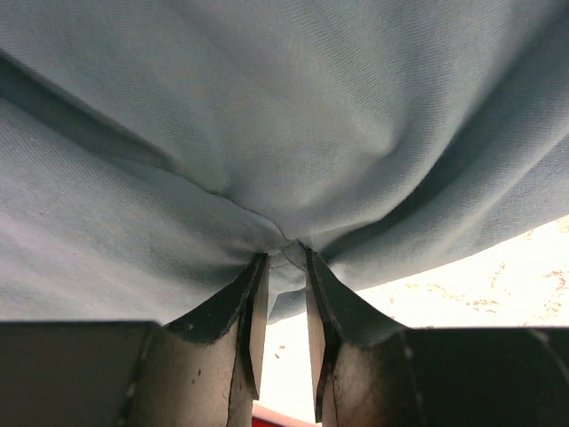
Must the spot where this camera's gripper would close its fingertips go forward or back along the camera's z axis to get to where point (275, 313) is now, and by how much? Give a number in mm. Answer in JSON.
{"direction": "forward", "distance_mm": 29}

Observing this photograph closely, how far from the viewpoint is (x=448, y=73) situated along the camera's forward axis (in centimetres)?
9.4

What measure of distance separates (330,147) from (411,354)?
88 millimetres

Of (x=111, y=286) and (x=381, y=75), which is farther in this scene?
(x=111, y=286)

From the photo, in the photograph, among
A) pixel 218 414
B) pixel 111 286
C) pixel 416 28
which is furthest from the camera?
pixel 111 286

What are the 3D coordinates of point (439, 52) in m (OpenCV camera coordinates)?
(0.040, -0.043, 0.092)

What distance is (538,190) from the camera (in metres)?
0.108

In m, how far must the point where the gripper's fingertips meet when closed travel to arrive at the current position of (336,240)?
0.023

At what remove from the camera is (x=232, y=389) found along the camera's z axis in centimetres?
6.3

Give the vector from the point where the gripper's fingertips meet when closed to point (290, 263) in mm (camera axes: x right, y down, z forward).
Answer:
(2, 2, 0)

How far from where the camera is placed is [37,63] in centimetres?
8.8

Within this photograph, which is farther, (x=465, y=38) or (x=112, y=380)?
(x=465, y=38)

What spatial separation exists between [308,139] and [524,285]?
132 mm

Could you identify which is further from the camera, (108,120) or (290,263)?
(290,263)

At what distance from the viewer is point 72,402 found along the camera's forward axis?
30 millimetres

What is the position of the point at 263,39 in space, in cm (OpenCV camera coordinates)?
(-0.7, -4.4, 8.8)

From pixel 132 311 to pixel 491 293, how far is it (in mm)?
170

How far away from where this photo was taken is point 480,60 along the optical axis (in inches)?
3.68

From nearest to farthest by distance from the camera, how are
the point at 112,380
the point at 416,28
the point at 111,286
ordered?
the point at 112,380, the point at 416,28, the point at 111,286

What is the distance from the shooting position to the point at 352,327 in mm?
71

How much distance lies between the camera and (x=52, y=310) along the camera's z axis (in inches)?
5.72

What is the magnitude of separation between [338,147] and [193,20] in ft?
0.181

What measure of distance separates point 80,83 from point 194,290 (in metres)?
0.084

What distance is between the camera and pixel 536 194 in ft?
0.355

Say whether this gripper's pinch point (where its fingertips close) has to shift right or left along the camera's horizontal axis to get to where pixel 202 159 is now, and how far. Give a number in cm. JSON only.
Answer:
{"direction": "left", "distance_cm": 2.7}

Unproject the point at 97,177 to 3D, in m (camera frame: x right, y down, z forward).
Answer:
(-0.056, -0.011, 0.100)

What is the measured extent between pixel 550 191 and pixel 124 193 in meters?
0.131
